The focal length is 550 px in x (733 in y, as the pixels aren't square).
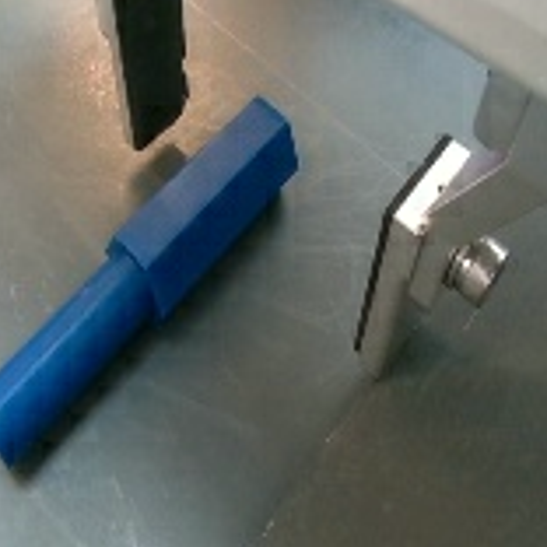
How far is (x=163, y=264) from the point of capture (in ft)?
0.437

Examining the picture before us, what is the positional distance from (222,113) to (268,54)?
29mm

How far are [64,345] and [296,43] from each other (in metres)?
0.126

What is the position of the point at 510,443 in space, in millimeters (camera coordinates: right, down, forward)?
(41, 22, 97)

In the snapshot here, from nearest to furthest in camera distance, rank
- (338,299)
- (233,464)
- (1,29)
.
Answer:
(233,464), (338,299), (1,29)

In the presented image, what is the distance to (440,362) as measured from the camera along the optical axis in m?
0.125

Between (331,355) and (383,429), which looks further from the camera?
(331,355)

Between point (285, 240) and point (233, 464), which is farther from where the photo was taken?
point (285, 240)

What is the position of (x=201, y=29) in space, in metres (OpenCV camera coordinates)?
(-0.027, -0.067, 0.205)

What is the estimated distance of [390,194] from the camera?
17.0cm

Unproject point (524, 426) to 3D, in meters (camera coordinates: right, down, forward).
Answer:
(0.044, 0.020, 0.098)

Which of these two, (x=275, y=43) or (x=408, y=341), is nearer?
(x=408, y=341)

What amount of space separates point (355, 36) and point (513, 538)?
0.526ft

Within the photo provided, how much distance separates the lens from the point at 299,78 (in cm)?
19.8

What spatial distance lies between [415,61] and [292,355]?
107mm

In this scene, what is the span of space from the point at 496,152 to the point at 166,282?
2.98 inches

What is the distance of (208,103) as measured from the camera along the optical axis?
0.614 ft

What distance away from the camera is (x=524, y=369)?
0.356 feet

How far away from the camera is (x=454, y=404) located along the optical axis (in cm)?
11.2

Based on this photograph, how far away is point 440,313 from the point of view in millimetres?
140

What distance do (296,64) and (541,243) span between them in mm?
99

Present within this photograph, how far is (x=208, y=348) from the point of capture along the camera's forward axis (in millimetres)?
144

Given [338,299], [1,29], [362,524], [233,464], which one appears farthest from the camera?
[1,29]
